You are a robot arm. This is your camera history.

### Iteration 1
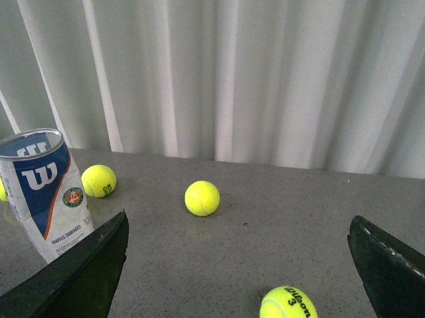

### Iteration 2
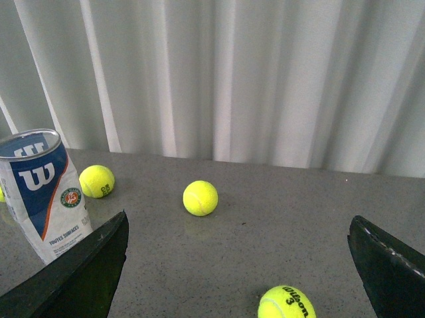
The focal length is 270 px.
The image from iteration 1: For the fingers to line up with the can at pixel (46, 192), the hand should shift 200 mm to the left.
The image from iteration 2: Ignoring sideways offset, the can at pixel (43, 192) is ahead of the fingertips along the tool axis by 162 mm.
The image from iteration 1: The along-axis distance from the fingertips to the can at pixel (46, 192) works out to 168 mm.
